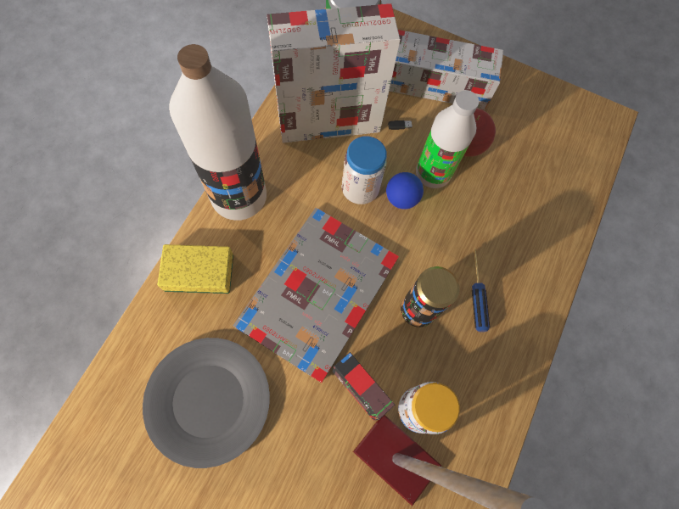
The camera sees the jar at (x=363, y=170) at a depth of 68.8 centimeters.
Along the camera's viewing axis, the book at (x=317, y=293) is 72.9 centimeters out.
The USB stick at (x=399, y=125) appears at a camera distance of 83.2 centimeters.
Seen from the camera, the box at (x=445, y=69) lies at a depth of 79.4 centimeters.
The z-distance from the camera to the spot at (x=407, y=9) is 189.1 centimeters.
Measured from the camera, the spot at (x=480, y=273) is 76.3 centimeters away.
